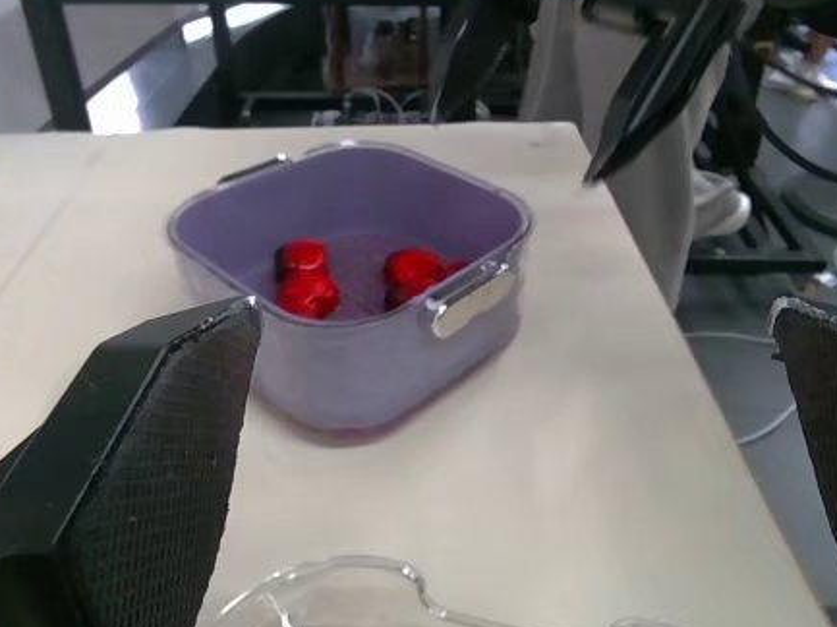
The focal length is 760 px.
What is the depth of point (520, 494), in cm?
32.3
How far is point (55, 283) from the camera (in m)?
0.447
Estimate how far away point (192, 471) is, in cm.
7.6
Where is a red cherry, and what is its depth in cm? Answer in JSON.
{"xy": [312, 295], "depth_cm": 39.6}
